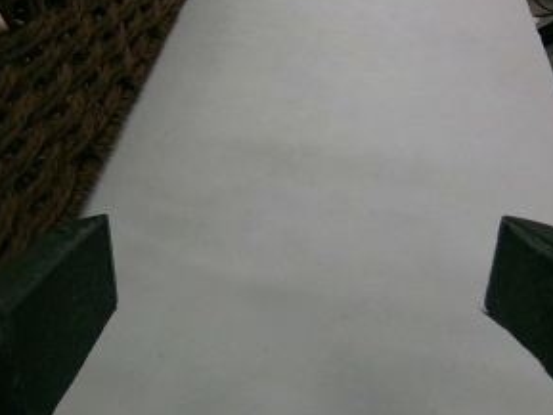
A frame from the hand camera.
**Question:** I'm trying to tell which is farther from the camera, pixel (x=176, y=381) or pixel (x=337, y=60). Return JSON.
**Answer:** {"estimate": "pixel (x=337, y=60)"}

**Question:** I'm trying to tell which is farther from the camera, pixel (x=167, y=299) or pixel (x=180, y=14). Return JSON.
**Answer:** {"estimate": "pixel (x=180, y=14)"}

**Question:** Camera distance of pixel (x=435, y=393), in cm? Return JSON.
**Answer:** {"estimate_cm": 13.5}

